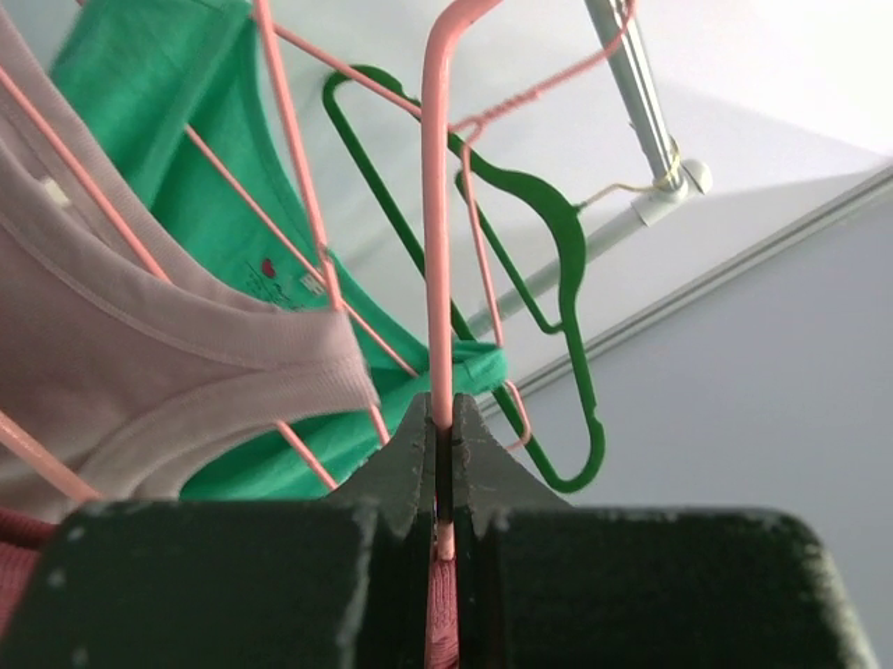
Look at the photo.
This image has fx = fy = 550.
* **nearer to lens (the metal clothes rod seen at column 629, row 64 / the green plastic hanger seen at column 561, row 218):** the metal clothes rod
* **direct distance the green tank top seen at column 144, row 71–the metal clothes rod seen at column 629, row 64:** 25.0 centimetres
